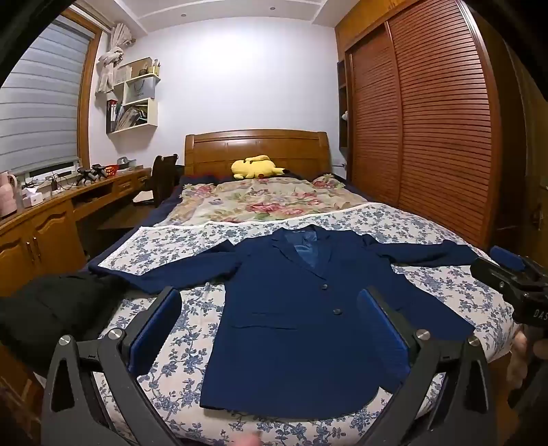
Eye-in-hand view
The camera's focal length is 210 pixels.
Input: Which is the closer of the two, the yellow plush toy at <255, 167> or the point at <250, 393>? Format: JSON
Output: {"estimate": "point at <250, 393>"}
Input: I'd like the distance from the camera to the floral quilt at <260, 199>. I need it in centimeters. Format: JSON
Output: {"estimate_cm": 142.7}
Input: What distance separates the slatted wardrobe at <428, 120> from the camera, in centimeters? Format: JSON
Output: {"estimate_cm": 78.7}
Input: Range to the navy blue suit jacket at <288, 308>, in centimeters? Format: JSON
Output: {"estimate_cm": 42.3}
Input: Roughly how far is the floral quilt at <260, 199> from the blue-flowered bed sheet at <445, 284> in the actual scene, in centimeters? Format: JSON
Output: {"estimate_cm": 120.1}
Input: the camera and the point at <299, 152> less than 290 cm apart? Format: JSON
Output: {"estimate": true}
